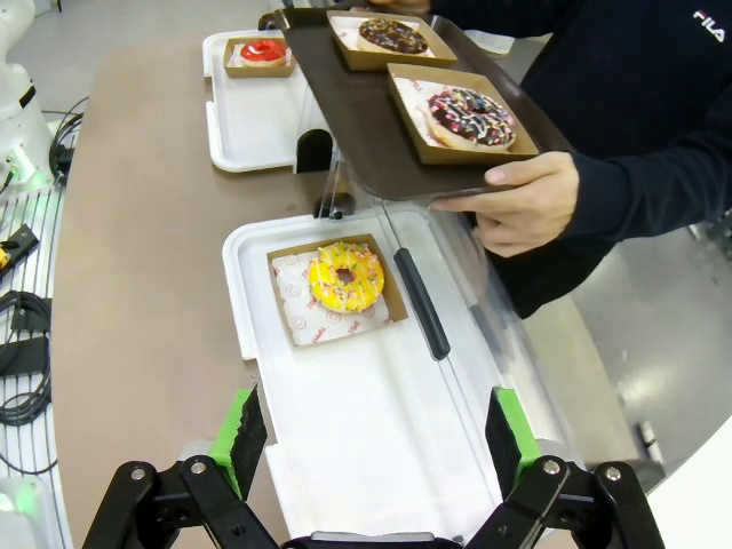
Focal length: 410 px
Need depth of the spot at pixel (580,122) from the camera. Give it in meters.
0.488 m
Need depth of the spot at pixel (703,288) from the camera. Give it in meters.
2.090 m
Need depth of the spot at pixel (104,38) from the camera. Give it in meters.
2.093 m
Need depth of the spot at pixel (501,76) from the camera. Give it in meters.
0.469 m
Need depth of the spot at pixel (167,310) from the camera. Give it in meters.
0.469 m
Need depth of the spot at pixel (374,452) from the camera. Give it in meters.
0.430 m
